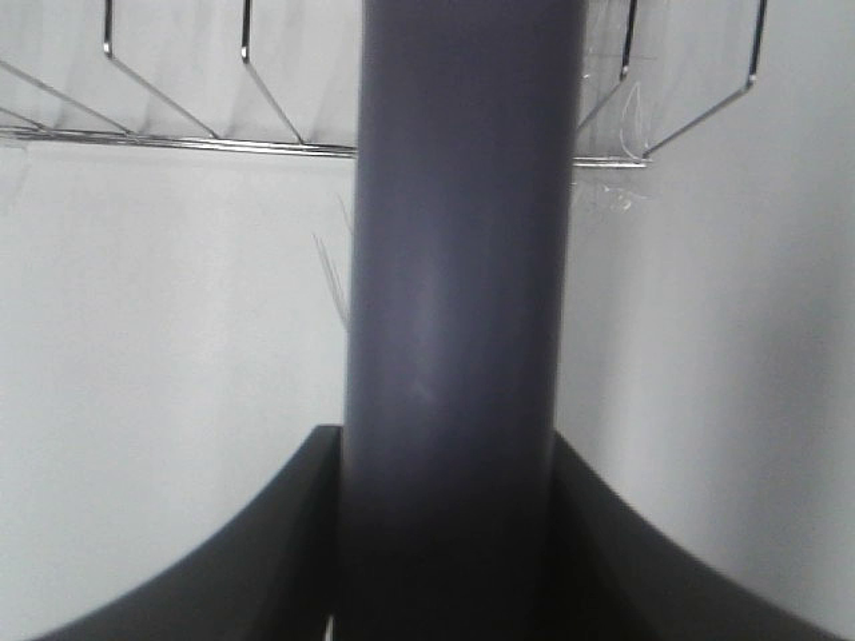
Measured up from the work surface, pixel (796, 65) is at 0.0 cm.
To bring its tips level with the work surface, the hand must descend 18.2 cm.
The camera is 29.8 cm above the work surface.
